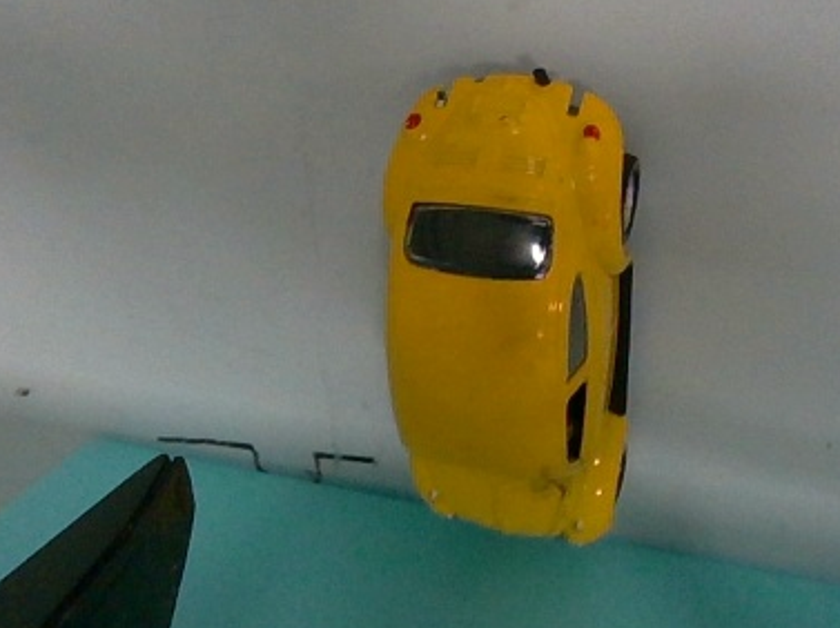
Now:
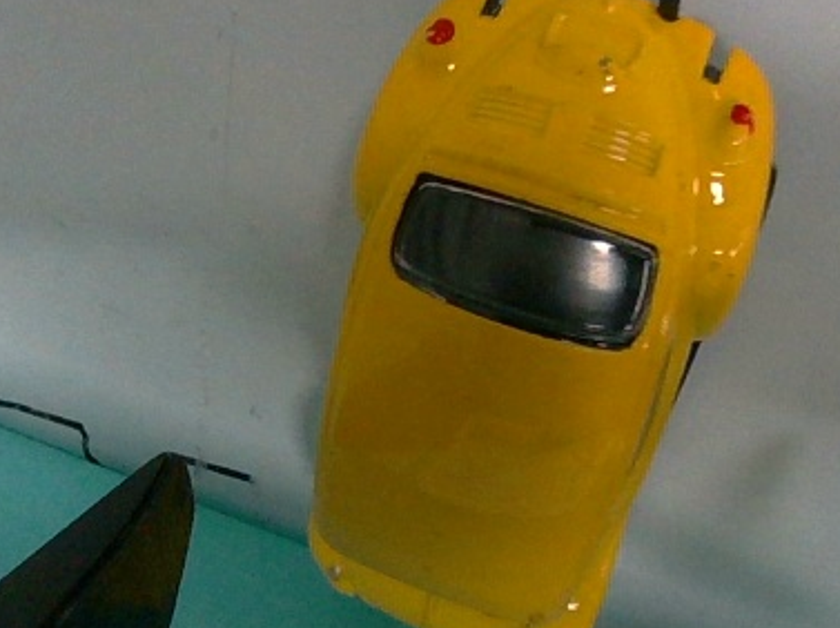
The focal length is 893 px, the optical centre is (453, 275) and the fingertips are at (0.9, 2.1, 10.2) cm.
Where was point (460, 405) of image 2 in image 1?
[464, 339]
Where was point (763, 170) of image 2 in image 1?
[615, 159]
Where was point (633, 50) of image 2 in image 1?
[520, 107]
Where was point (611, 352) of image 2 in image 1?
[537, 281]
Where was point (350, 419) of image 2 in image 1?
[402, 367]
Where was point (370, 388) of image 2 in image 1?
[412, 342]
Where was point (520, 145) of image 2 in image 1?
[464, 175]
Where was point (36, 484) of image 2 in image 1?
[219, 496]
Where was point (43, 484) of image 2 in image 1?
[224, 495]
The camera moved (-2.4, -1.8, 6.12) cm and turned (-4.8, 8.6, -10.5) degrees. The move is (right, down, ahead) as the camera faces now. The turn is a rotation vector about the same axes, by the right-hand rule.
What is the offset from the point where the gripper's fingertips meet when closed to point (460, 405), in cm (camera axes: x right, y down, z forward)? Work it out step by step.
Match in image 1: (464, 339)
Lens distortion: small
With the camera's turn undone = (464, 339) rotated by (4.8, -8.6, 10.5) degrees = (325, 253)
Parallax in y = 253 - 405 = -152 px
Pixels from centre = 253 - 275 = -22 px
Depth = (focal length × move down - pixels from centre × move ahead) / parallax = (893 × (-1.8) - (-22) × 6.12) / (-152) = (-1607.4 - (-134.64)) / (-152) = -1472.76 / (-152) = 9.7 cm
Right of the camera = (x - centre x) × depth / focal length = (460 - 453) × 9.7 / 893 = 0.1 cm
Down from the camera = (y - centre y) × depth / focal length = (405 - 275) × 9.7 / 893 = 1.4 cm
From the fingertips = (right, down, depth) - fingertips = (0.1, 1.4, 9.7) - (0.9, 2.1, 10.2) = (-0.8, -0.7, -0.5) cm
Is that point where the fingertips would close? yes
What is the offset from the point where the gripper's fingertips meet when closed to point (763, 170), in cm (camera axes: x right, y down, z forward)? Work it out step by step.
Match in image 1: (615, 159)
Lens distortion: small
With the camera's turn undone = (615, 159) rotated by (4.8, -8.6, 10.5) degrees = (506, 104)
Parallax in x = 506 - 763 = -257 px
Pixels from centre = 506 - 453 = 53 px
Depth = (focal length × move right - pixels from centre × move ahead) / parallax = (893 × (-2.4) - 53 × 6.12) / (-257) = (-2143.2 - 324.36) / (-257) = -2467.56 / (-257) = 9.6 cm
Right of the camera = (x - centre x) × depth / focal length = (763 - 453) × 9.6 / 893 = 3.3 cm
Down from the camera = (y - centre y) × depth / focal length = (170 - 275) × 9.6 / 893 = -1.1 cm
From the fingertips = (right, down, depth) - fingertips = (3.3, -1.1, 9.6) - (0.9, 2.1, 10.2) = (2.4, -3.2, -0.6) cm
Is that point where the fingertips would close? no
